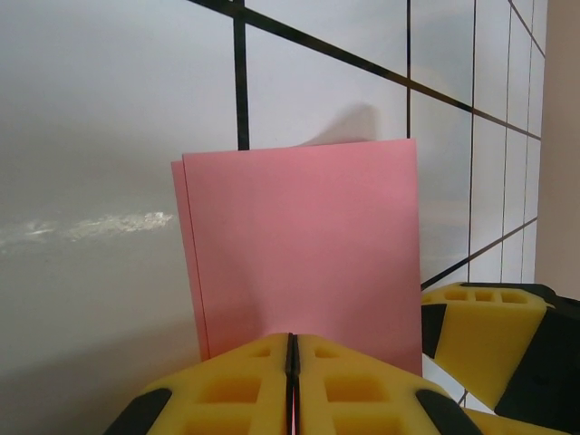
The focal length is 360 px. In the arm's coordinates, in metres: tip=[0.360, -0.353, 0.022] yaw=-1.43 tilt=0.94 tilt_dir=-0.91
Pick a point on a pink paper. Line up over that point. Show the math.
Pink paper: at (301, 235)
Spot straight below the gripper: (261, 339)
Gap right in the image: about 0.015 m
Gap up in the image: about 0.029 m
Image right, in the arm's axes = (cos(yaw), sin(yaw)) = (cos(-1.43), sin(-1.43)) = (0.140, -0.990)
Image up, in the arm's axes = (-sin(yaw), cos(yaw)) = (0.990, 0.140)
Move = gap right * image right + gap up * image up = 0.015 * (0.140, -0.990) + 0.029 * (0.990, 0.140) = (0.031, -0.011) m
Target = tip + move = (0.360, -0.353) + (0.031, -0.011) = (0.391, -0.364) m
Distance to move = sqrt(0.031^2 + (-0.011)^2) = 0.033 m
Lined up to begin with (within 0.02 m)? 0.033 >= 0.02, so no
